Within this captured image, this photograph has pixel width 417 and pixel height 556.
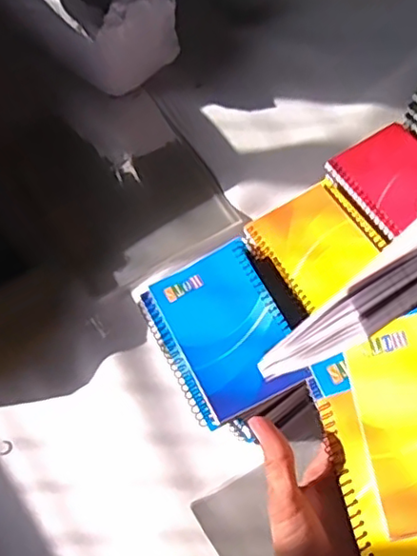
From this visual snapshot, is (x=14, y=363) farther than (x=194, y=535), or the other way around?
(x=14, y=363)

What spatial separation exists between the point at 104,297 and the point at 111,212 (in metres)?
0.111

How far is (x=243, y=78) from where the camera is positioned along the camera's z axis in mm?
748

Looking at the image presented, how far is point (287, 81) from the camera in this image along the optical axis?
2.480 ft

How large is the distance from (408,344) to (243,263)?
0.171m

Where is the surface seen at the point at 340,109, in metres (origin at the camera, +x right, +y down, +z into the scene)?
(0.150, -0.183, 0.689)

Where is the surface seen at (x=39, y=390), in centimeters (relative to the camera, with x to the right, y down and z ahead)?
(-15.3, 10.8, 57.3)

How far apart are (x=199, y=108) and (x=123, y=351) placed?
309mm

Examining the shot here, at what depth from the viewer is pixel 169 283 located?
48.9cm

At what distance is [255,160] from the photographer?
26.74 inches

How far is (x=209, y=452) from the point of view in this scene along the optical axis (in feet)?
1.705

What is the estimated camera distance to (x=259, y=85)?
2.455 feet

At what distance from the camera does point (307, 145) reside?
2.211 feet

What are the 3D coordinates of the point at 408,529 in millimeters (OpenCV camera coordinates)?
(113, 143, 309)

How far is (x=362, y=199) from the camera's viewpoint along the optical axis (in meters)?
0.526

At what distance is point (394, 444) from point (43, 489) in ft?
1.086

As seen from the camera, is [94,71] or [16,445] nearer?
[16,445]

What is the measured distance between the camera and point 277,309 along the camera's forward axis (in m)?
0.460

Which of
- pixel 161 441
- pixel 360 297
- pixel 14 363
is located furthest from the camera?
pixel 14 363

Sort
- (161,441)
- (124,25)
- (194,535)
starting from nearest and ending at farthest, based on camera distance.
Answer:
(194,535), (161,441), (124,25)

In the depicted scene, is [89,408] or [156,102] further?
[156,102]

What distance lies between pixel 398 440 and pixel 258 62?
0.555 meters

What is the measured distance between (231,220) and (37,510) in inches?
12.95
